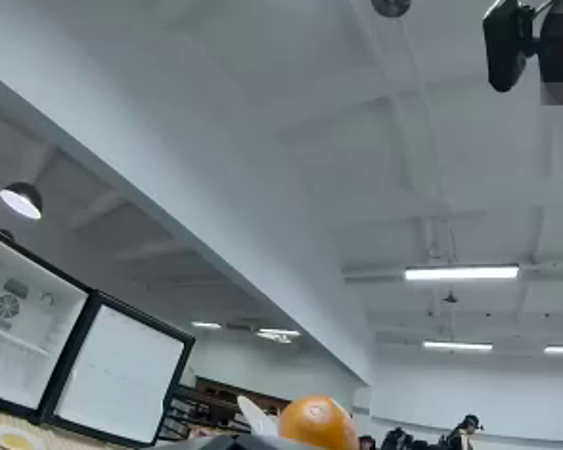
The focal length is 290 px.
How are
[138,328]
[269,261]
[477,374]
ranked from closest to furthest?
[138,328], [269,261], [477,374]

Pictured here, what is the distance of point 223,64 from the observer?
103.53 inches

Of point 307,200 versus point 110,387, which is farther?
point 307,200

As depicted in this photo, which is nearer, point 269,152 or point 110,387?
point 110,387

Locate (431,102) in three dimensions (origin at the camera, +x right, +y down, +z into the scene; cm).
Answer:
(132.3, -111.7, 249.3)

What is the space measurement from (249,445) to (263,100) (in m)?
3.082

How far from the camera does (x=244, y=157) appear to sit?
113.10 inches

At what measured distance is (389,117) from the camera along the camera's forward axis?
2.722m

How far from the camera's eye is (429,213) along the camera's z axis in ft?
11.097

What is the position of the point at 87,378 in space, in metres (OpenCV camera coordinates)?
(-0.569, 0.429, 0.646)

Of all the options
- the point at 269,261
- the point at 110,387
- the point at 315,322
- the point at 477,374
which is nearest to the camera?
the point at 110,387

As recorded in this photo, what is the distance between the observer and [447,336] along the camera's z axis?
5.084m

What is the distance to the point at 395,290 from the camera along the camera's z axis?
4533mm

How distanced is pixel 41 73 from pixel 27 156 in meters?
2.977

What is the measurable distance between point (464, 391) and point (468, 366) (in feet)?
1.632

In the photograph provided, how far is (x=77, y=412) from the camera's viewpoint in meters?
0.582

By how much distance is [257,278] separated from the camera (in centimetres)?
274.8

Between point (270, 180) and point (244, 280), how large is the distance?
1157mm

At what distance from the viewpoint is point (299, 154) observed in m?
3.266

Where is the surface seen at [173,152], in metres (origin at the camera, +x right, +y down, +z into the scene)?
(-0.808, -0.583, 2.159)

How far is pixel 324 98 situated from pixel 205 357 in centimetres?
518.5

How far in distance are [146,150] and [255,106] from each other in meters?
1.362

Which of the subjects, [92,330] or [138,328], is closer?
[92,330]
